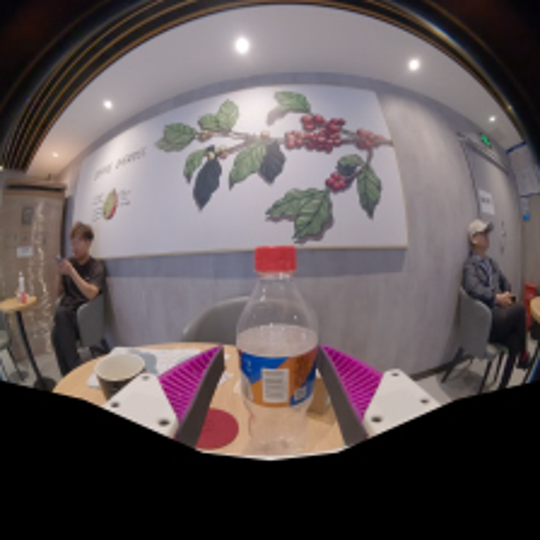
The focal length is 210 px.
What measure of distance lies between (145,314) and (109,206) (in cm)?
96.7

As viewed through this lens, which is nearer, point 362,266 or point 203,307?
point 362,266

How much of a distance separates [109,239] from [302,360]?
1840 millimetres

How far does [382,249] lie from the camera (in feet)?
3.689

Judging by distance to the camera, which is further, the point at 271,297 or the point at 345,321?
the point at 345,321

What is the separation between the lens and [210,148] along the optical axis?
1160mm

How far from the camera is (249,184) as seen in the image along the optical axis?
1156mm

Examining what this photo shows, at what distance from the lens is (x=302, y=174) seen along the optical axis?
3.649 feet

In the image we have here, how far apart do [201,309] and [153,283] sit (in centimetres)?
42.4

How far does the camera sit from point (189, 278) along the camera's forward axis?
4.286 feet

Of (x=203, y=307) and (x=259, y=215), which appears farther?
(x=203, y=307)

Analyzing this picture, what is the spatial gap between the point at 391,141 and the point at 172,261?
1.674 m

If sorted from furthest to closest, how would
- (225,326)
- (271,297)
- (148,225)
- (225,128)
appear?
1. (148,225)
2. (225,128)
3. (225,326)
4. (271,297)

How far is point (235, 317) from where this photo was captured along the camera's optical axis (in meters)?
1.063

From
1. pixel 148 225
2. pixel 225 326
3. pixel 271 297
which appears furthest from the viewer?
pixel 148 225

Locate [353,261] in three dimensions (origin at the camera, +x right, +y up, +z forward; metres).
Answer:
(0.480, 0.044, 1.160)

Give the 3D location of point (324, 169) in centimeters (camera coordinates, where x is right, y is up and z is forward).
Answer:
(31.0, 57.0, 109.2)

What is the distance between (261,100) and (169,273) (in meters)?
1.351

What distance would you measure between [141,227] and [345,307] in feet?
4.856

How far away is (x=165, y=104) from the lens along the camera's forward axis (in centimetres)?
117.0

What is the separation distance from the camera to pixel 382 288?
3.811 feet

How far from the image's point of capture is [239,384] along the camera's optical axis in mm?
352

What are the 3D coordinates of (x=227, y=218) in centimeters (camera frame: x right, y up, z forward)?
(-24.8, 29.8, 119.5)
